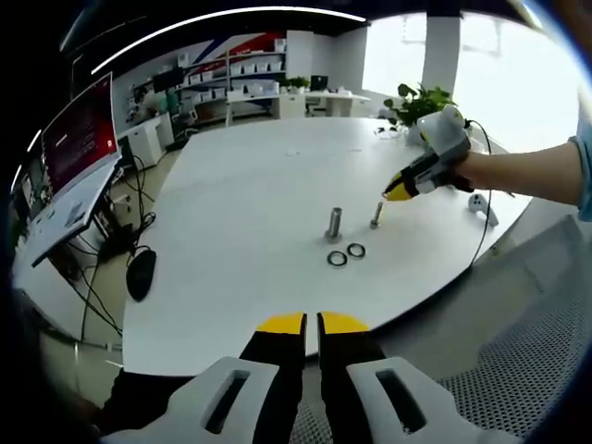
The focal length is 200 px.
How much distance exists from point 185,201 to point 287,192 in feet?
0.924

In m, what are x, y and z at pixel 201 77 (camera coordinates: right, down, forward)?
(-2.867, -3.931, 3.492)

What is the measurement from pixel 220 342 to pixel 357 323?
0.733 feet

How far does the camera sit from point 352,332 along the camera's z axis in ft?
0.276

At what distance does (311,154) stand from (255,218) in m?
0.361

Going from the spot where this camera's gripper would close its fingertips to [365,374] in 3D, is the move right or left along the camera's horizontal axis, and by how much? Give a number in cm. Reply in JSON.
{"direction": "right", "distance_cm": 2.3}

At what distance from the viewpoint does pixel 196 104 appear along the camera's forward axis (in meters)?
3.929

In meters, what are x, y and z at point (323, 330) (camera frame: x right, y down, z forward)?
(0.007, 0.053, 0.088)

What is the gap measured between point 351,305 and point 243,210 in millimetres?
301

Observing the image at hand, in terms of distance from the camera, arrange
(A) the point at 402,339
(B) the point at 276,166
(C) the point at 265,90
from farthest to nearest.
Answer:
(C) the point at 265,90, (B) the point at 276,166, (A) the point at 402,339

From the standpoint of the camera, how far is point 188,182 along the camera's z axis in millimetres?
521

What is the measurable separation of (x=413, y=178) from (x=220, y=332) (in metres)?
0.389

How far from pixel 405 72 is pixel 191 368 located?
12.772 feet

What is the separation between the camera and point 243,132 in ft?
2.907

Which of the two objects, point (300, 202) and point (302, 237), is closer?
point (302, 237)

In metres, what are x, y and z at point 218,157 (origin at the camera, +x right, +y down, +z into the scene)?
(-0.340, -0.253, 0.652)

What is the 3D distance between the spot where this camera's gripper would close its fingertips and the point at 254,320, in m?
0.167

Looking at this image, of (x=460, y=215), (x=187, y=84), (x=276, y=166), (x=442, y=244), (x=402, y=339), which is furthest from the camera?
(x=187, y=84)

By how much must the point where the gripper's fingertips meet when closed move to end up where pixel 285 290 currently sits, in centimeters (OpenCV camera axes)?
(-3.3, 5.0, 16.1)

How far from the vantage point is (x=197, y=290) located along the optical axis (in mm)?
271

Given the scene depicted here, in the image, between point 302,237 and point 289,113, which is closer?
point 302,237

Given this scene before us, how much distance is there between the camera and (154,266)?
0.293m

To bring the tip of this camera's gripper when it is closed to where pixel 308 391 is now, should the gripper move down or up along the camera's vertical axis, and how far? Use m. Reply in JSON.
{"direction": "down", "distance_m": 0.156}

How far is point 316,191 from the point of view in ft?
1.577

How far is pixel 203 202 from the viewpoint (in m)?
0.446

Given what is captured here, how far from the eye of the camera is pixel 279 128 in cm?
92.1

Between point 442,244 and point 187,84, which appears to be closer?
point 442,244
